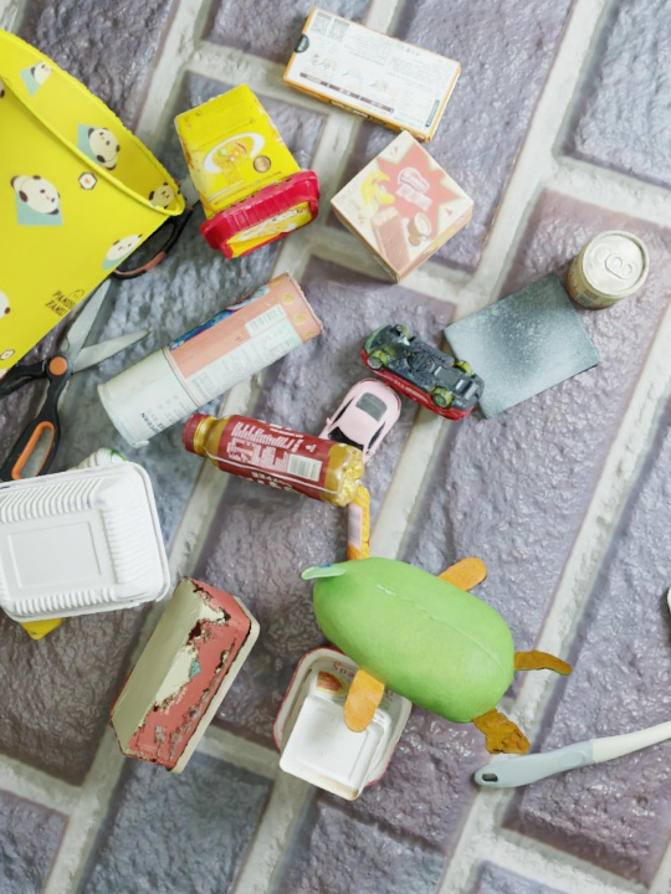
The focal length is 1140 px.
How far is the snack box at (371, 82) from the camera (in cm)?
108.1
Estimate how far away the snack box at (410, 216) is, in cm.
105.5
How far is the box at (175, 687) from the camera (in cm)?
108.1
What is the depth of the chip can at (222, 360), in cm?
108.2
